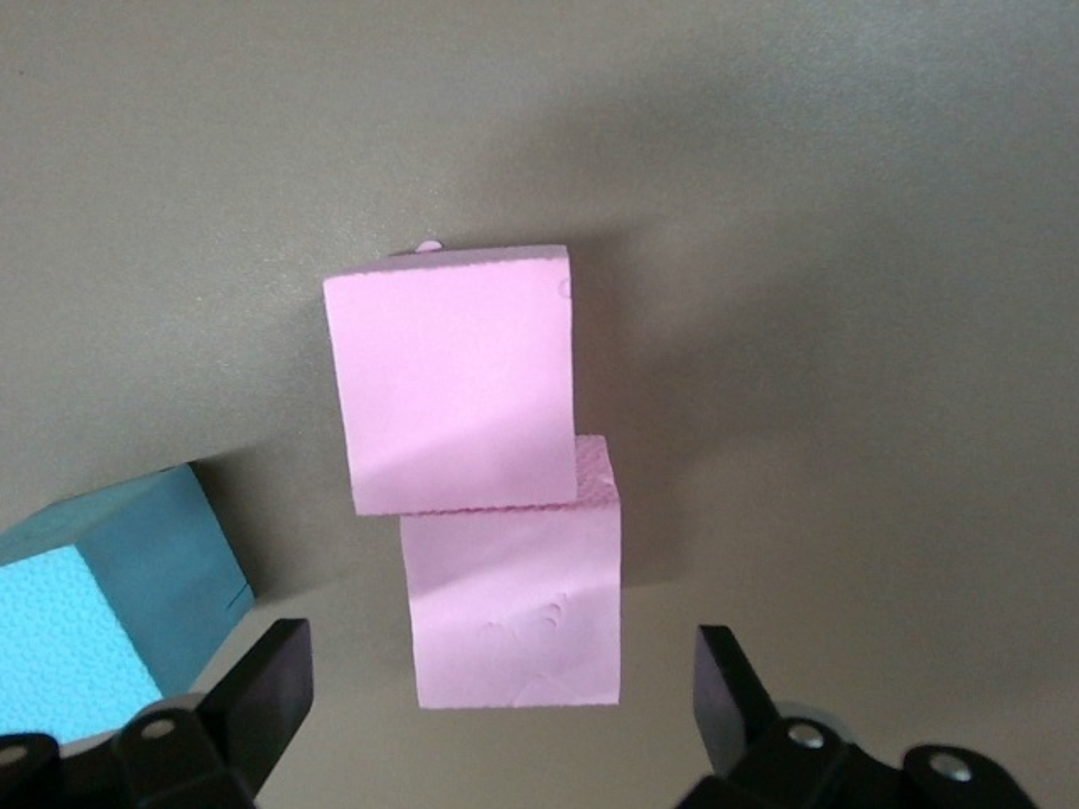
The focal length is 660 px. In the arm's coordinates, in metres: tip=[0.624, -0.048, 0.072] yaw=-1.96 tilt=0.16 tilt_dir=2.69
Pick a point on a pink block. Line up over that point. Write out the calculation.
Pink block: pixel (450, 341)
Spot straight below the gripper: (508, 615)
Error right in the image ≈ -0.012 m
Error up in the image ≈ 0.078 m
Image right, in the arm's axes = (cos(yaw), sin(yaw)) = (cos(-1.96), sin(-1.96)) = (-0.379, -0.925)
Image up, in the arm's axes = (-sin(yaw), cos(yaw)) = (0.925, -0.379)
Move = error right × image right + error up × image up = -0.012 × (-0.379, -0.925) + 0.078 × (0.925, -0.379) = (0.077, -0.018) m
Goal = tip + move = (0.624, -0.048) + (0.077, -0.018) = (0.701, -0.066) m
Distance to move = √(0.077² + (-0.018)²) = 0.079 m
Lined up before moving (within 0.02 m)? 0.079 ≥ 0.02, so no
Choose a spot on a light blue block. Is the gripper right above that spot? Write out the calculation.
Light blue block: pixel (132, 577)
Spot straight below the gripper: (508, 615)
Error right in the image ≈ -0.112 m
Error up in the image ≈ 0.008 m
Image right, in the arm's axes = (cos(yaw), sin(yaw)) = (cos(-1.96), sin(-1.96)) = (-0.379, -0.925)
Image up, in the arm's axes = (-sin(yaw), cos(yaw)) = (0.925, -0.379)
Move = error right × image right + error up × image up = -0.112 × (-0.379, -0.925) + 0.008 × (0.925, -0.379) = (0.050, 0.101) m
Goal = tip + move = (0.624, -0.048) + (0.050, 0.101) = (0.674, 0.053) m
Distance to move = √(0.050² + 0.101²) = 0.113 m
Lined up (within 0.02 m)? 0.113 ≥ 0.02, so no
